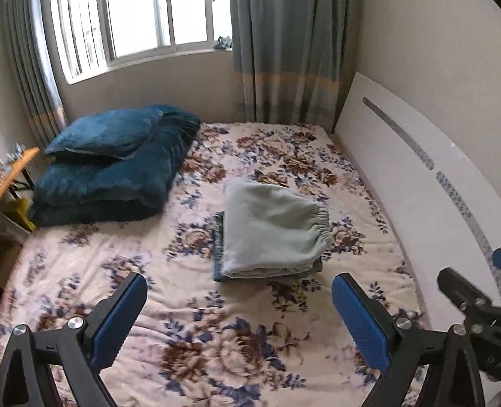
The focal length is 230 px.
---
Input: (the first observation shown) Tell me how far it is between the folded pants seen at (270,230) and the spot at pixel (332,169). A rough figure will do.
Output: 73 cm
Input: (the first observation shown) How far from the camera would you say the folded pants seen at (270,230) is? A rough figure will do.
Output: 59 cm
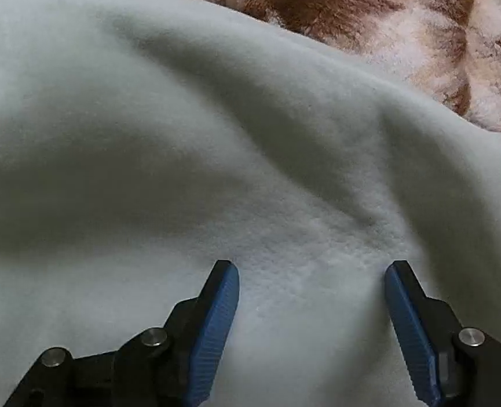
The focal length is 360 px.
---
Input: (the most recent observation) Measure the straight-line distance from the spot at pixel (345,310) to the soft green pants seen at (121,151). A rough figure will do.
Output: 9 cm
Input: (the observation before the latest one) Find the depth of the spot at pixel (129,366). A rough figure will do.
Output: 48 cm
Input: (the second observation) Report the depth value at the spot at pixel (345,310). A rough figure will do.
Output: 12 cm
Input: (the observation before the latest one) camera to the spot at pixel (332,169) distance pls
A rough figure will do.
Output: 116 cm
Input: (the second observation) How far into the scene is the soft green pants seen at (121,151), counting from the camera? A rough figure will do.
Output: 10 cm
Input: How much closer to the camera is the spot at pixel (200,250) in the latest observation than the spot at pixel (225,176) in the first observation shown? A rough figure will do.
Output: 97 cm
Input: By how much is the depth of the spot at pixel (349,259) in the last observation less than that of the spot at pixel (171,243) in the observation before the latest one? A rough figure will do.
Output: 70 cm
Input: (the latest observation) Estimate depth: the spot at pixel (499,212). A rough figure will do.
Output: 10 cm
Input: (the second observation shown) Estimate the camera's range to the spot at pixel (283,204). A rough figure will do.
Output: 12 cm
